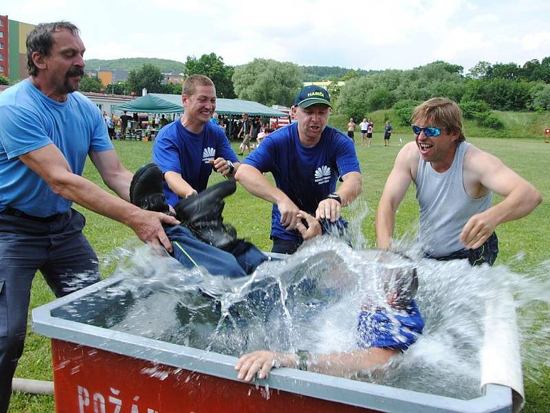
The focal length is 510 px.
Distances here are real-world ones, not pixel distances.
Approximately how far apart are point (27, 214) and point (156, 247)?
0.83m

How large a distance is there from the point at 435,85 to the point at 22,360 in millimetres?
69783

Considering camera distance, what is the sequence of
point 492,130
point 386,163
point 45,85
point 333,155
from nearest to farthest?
point 45,85
point 333,155
point 386,163
point 492,130

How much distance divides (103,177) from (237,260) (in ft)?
4.02

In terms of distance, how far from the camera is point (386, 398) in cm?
165

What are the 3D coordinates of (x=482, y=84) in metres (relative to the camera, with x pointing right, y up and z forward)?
(24.36, 14.29, 59.97)

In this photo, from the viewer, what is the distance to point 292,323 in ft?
9.11

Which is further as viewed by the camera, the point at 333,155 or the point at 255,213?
the point at 255,213

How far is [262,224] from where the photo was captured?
318 inches

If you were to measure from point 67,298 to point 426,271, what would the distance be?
197 centimetres

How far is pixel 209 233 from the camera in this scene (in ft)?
9.73

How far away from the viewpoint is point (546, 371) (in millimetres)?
3738

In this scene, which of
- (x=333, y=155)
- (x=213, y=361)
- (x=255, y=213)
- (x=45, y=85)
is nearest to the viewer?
(x=213, y=361)

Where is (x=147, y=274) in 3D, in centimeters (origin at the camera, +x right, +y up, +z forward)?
(-71, -38, 284)

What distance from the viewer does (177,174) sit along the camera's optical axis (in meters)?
4.04

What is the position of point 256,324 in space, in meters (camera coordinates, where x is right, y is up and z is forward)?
(-0.10, -0.61, 2.64)

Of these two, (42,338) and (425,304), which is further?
(42,338)

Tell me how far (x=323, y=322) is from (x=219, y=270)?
0.65 m

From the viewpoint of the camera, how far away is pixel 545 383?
3584mm

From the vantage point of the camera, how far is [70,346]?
2.24m

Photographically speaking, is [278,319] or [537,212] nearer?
[278,319]

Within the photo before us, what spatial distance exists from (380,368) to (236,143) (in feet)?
94.0

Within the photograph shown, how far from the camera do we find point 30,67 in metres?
2.87
